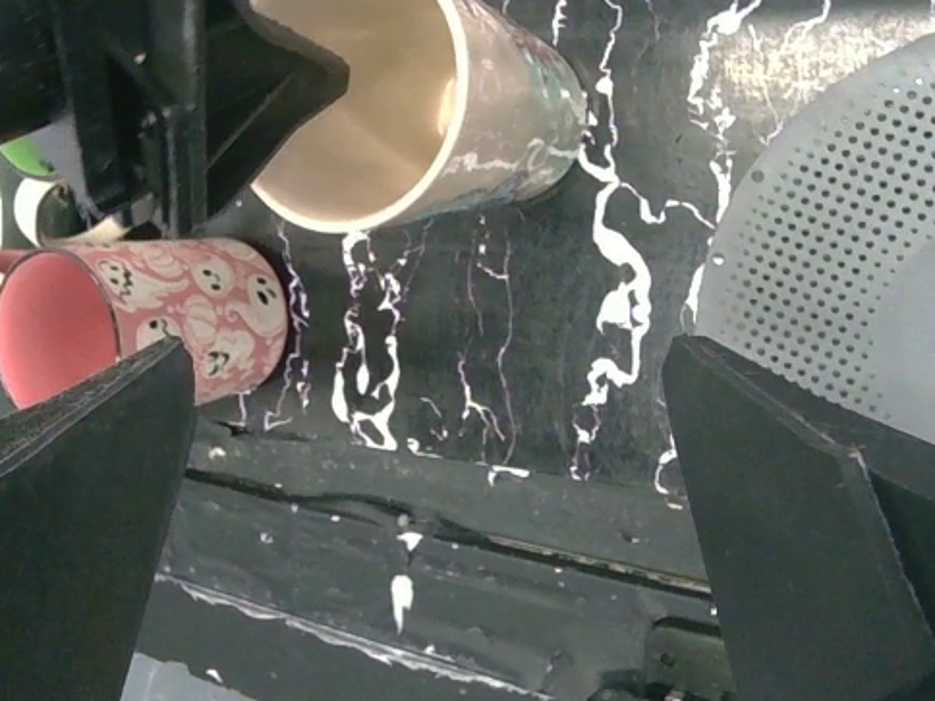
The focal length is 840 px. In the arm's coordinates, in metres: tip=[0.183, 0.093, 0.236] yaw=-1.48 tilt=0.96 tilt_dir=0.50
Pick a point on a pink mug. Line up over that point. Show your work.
Pink mug: at (95, 300)
Going straight down, the gripper lands at: (702, 278)
Error right in the image ≈ -0.232 m
Error up in the image ≈ -0.009 m
Image right, in the arm's axes = (cos(yaw), sin(yaw)) = (cos(-1.48), sin(-1.48)) = (0.091, -0.996)
Image up, in the arm's axes = (-sin(yaw), cos(yaw)) = (0.996, 0.091)
Move = error right × image right + error up × image up = -0.232 × (0.091, -0.996) + (-0.009) × (0.996, 0.091) = (-0.030, 0.230) m
New position = tip + move = (0.183, 0.093) + (-0.030, 0.230) = (0.153, 0.323) m
Distance to move = √((-0.030)² + 0.230²) = 0.232 m
Lined up already (within 0.02 m)? 0.232 ≥ 0.02, so no
